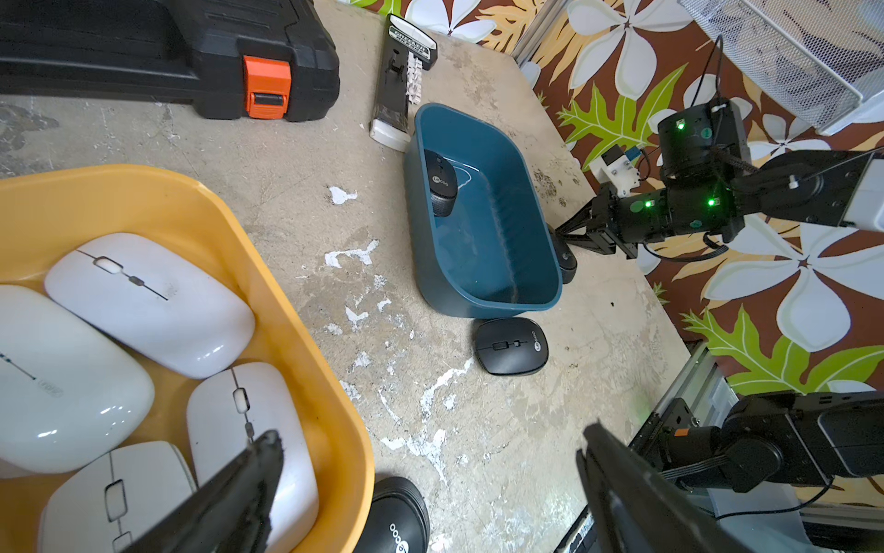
1. How much lateral travel brings the tool tip in line with the white mice at (x=121, y=281)? Answer in a sentence.
My estimate is 0.193 m to the left.
2. Ignoring left-right and up-down, how far ahead of the fingers along the tool axis is the black mice at (x=511, y=340)? Tell me briefly.
0.200 m or so.
3. In the approach direction, what's the distance between the fingertips and the white mice at (x=121, y=281)? Tell me briefly.
Looks like 0.102 m.
4. State the lateral offset of the black mice at (x=511, y=340) with respect to the gripper tips. Tell me briefly.
0.077 m to the right, roughly.
5. Are my fingertips within 0.2 m of the dark teal plastic tub at (x=486, y=263)?
no
